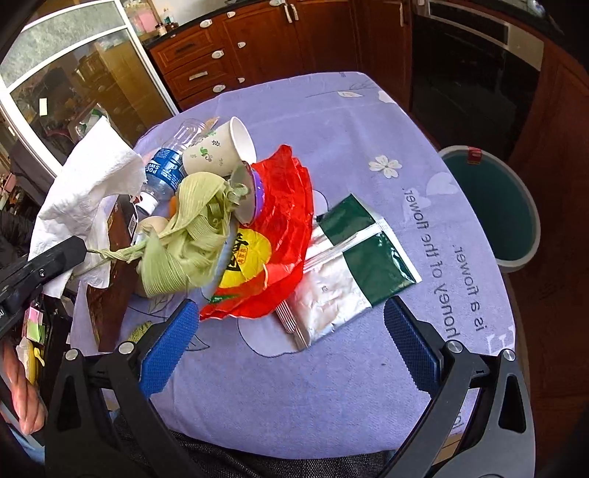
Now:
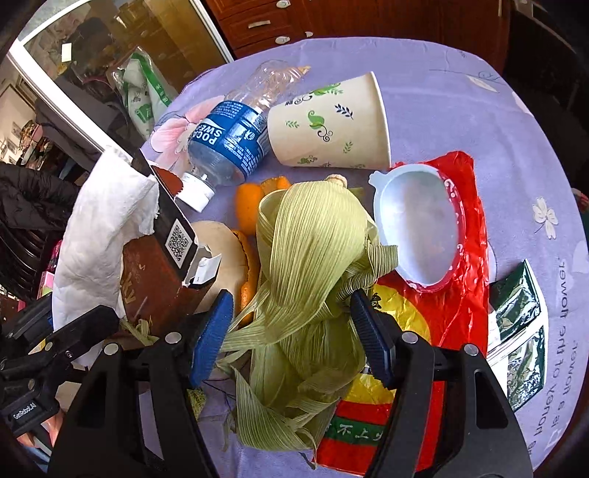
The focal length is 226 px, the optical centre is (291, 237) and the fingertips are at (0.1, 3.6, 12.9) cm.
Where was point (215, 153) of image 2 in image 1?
[156, 178]
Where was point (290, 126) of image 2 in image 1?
[192, 157]
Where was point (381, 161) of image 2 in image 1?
[240, 165]
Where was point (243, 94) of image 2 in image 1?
[170, 144]
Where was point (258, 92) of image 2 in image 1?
[179, 141]
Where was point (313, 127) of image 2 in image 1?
[202, 155]
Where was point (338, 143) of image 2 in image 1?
[216, 161]
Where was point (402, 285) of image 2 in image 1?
[254, 226]
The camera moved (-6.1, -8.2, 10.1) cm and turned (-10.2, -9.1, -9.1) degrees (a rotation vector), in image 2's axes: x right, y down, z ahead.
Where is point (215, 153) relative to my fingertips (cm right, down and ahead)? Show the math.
Same point in image 1: (156, 178)
Lens distortion: too large to triangulate
Depth ~ 14.8 cm
Right of the camera ~ -5.5 cm
Down from the camera ~ -6.1 cm
Offset = (right, down, depth) - fingertips = (-5.5, -6.1, 14.8) - (0.1, 3.6, 12.9) = (-5.6, -9.7, 1.9) cm
Would the fingertips close on that exact spot? no
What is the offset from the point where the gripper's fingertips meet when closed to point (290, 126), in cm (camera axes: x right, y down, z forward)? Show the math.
Same point in image 1: (192, 157)
Lens distortion: too large to triangulate
Depth ~ 13.5 cm
Right of the camera ~ -0.1 cm
Down from the camera ~ -7.3 cm
Offset = (right, down, depth) - fingertips = (-0.1, -7.3, 13.5) - (0.1, 3.6, 12.9) = (-0.2, -10.9, 0.6) cm
Would the fingertips close on that exact spot? no
